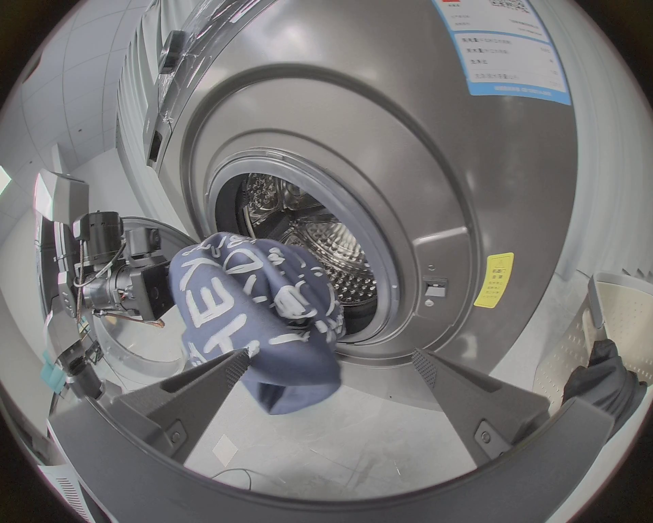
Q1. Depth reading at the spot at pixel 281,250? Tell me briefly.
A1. 16.5 cm or so.

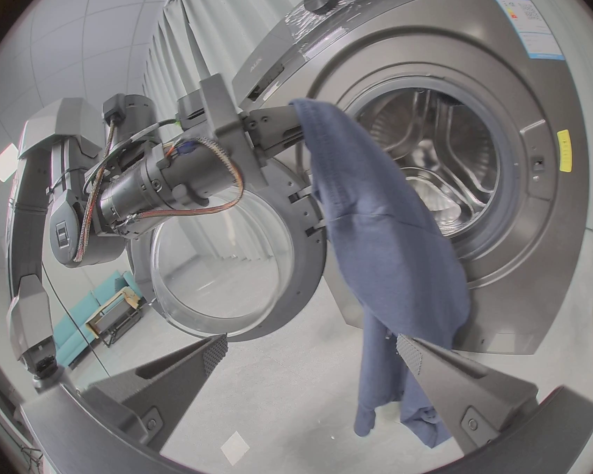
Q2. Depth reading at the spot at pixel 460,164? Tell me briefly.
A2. 35.9 cm or so.

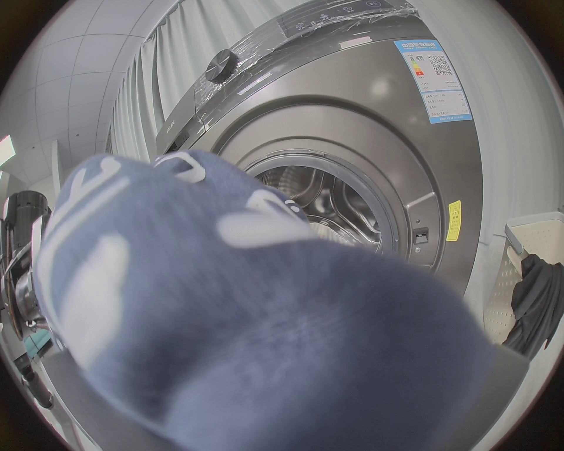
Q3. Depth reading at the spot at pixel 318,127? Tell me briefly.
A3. 16.9 cm or so.

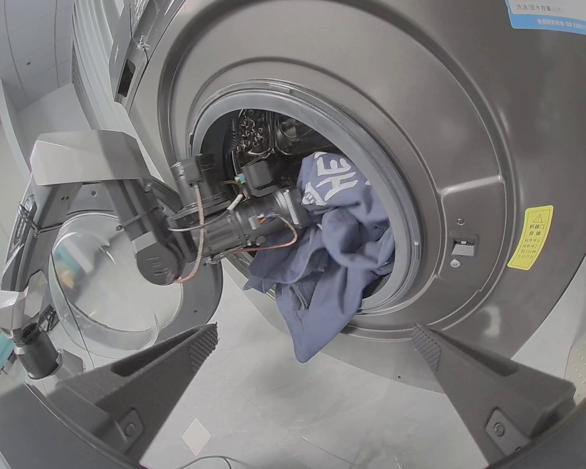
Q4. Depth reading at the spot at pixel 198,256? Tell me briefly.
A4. 24.0 cm or so.

